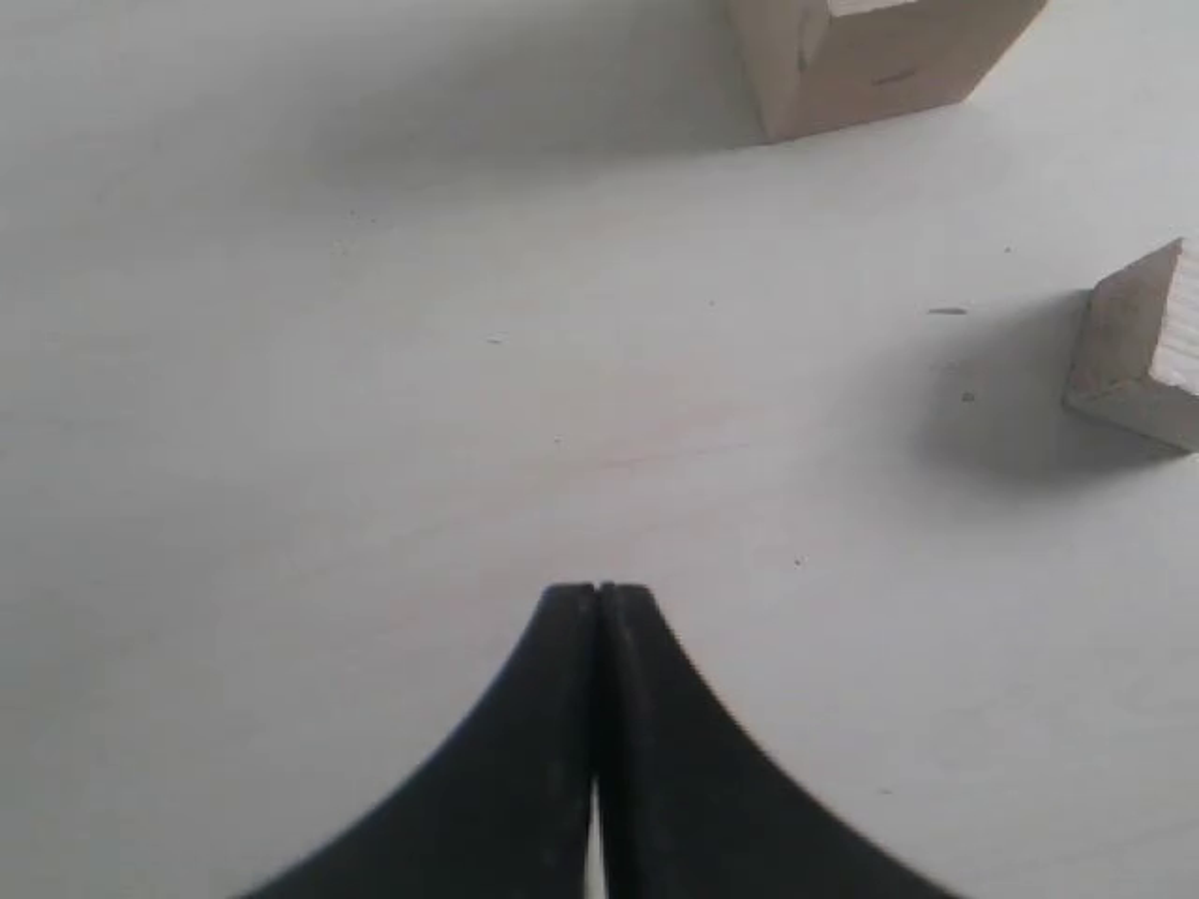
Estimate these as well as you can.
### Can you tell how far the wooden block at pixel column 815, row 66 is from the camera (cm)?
29.6 cm.

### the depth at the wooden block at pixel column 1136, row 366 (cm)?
29.1 cm.

